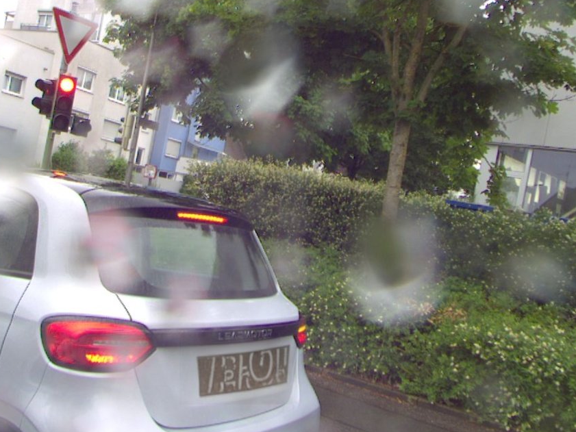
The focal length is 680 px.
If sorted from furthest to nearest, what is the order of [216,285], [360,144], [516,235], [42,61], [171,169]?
[171,169], [42,61], [360,144], [516,235], [216,285]

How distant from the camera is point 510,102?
8478 mm

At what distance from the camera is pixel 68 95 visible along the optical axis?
1691 inches

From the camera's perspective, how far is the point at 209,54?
58.9ft

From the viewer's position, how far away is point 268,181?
10.3 meters

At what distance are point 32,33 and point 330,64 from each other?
4048cm

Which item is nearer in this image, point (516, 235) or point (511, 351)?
point (511, 351)

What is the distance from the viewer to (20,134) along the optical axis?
1625 inches

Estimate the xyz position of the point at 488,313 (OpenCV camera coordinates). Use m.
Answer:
(2.05, 0.97, 7.37)

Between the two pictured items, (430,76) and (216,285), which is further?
(430,76)

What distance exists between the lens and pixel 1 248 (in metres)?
3.06

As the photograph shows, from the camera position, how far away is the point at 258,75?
48.4 ft

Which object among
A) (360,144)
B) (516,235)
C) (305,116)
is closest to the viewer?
(516,235)

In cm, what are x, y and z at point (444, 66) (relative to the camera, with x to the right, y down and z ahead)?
(177, -167, 808)

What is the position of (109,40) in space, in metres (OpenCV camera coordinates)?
(-4.39, -4.15, 16.08)

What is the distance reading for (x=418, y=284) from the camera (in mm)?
8280

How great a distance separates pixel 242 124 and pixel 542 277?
1022 centimetres

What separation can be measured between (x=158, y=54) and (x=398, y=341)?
1174cm

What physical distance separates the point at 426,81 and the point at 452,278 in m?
2.37

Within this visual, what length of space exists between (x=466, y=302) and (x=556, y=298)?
97 cm

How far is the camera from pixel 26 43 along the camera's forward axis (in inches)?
1595

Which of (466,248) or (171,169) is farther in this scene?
(171,169)

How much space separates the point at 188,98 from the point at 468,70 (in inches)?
409
